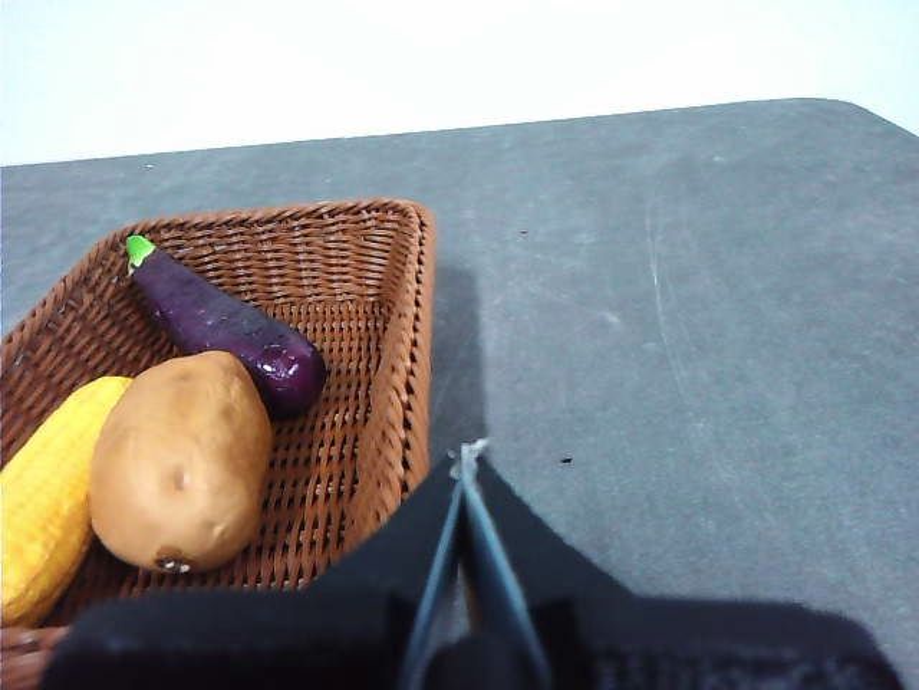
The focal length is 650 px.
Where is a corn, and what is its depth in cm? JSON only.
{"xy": [42, 496], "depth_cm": 22.3}
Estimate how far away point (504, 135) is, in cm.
68.2
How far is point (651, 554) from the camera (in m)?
0.25
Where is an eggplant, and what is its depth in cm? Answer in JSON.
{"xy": [223, 328], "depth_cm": 30.6}
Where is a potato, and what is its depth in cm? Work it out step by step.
Location: (183, 462)
Endpoints: (162, 571), (198, 356)
Size in pixels = √((198 - 162)² + (571 - 356)²) = 218 px
Actual size ≈ 8.1 cm
Depth = focal length × actual size / size in pixels = 650 × 8.1 / 218 = 24.2 cm
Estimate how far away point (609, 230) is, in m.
0.48
